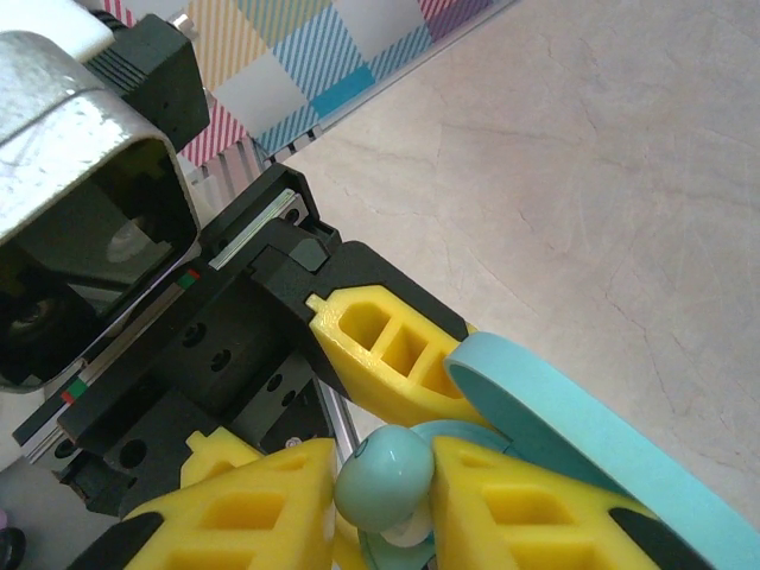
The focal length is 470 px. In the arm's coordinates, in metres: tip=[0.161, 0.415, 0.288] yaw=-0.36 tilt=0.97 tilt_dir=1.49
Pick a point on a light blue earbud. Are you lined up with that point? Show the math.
Light blue earbud: pixel (384, 480)
Going straight down, the gripper lands at: (381, 462)
Gap right in the image ≈ 0.005 m
Gap up in the image ≈ -0.005 m
Image right, in the arm's axes = (cos(yaw), sin(yaw)) = (cos(-0.36), sin(-0.36)) = (0.936, -0.352)
Image up, in the arm's axes = (-sin(yaw), cos(yaw)) = (0.352, 0.936)
Move = gap right × image right + gap up × image up = 0.005 × (0.936, -0.352) + (-0.005) × (0.352, 0.936) = (0.003, -0.006) m
Goal = tip + move = (0.161, 0.415) + (0.003, -0.006) = (0.164, 0.409) m
Length of the move = √(0.003² + (-0.006)²) = 0.007 m
Lined up (within 0.02 m)? 0.007 < 0.02, so yes
